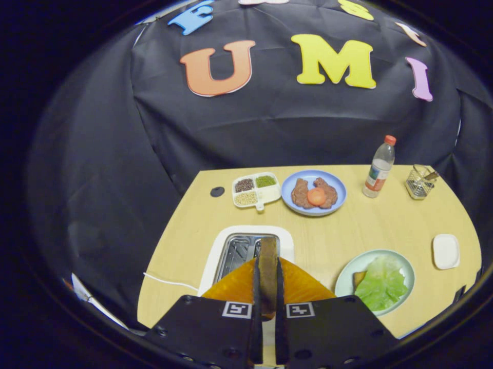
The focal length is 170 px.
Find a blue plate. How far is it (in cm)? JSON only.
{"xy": [310, 175], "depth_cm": 57.5}
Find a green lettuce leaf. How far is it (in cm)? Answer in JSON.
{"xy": [381, 288], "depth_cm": 22.0}
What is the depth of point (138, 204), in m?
0.553
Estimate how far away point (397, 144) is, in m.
0.662
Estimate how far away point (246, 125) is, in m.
0.651
